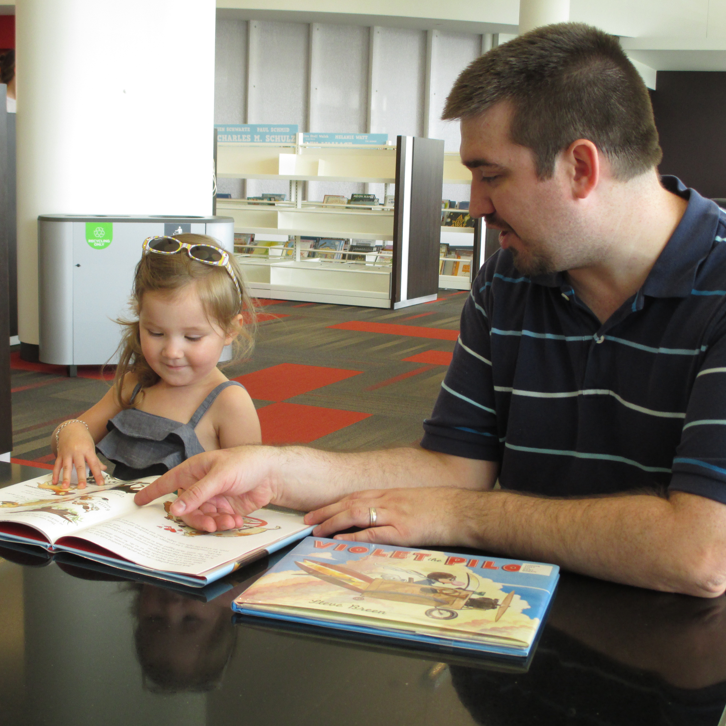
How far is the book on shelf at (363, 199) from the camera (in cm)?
814.1
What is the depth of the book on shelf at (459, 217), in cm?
950.0
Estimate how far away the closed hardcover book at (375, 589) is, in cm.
75.0
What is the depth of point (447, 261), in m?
9.656
